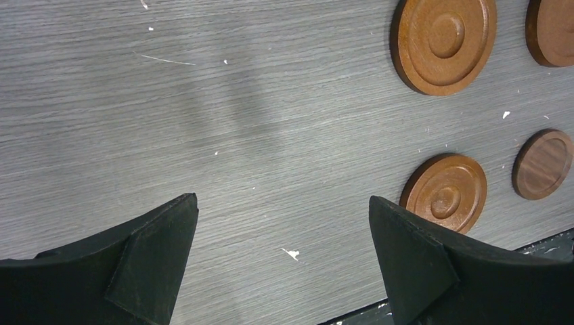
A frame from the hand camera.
Prompt: I'd like to know how much farther the point at (281, 263) is than the point at (72, 204) from where the camera is. Give it in cm. Just the number.
Response: 6.9

Prompt: I'd like to know how much farther the point at (327, 242) is than the point at (292, 47) from where the camera is. Give it in cm. Just the number.
Response: 6.2

Prompt: I'd like to know how much farther the point at (114, 128) is than the point at (411, 227) from where the camera is. Give it in cm. Just the number.
Response: 11.9

Prompt: Give me the range from the camera to the point at (84, 59). Give it in cm. Just the number.
Response: 20.0

